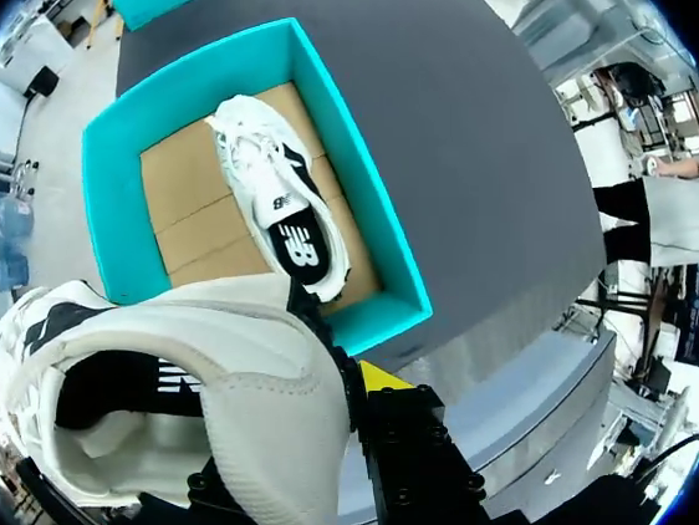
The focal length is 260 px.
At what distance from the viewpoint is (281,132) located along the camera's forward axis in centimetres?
27.9

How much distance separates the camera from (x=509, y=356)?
423 mm

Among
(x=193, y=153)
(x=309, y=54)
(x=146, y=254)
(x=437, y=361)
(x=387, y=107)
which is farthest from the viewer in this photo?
(x=437, y=361)

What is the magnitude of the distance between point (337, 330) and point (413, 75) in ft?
1.416

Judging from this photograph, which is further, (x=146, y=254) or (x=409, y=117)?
(x=409, y=117)

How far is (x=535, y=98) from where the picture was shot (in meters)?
0.417

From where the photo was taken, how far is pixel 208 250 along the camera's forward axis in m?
0.325

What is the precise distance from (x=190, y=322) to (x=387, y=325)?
7.81 inches

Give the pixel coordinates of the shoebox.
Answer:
(100,164)

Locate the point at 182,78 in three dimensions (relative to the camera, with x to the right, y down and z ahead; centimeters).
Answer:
(-20.1, -22.6, 21.3)

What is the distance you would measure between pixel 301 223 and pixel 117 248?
0.229 metres

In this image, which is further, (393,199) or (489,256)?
(489,256)

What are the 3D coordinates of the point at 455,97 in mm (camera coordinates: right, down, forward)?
(197, -298, 381)

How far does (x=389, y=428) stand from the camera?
70mm

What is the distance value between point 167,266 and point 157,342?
0.332m

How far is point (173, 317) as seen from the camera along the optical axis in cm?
6.5

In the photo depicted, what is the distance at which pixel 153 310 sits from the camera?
6.5cm

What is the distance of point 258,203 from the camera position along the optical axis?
0.247m

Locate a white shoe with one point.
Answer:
[192, 381]
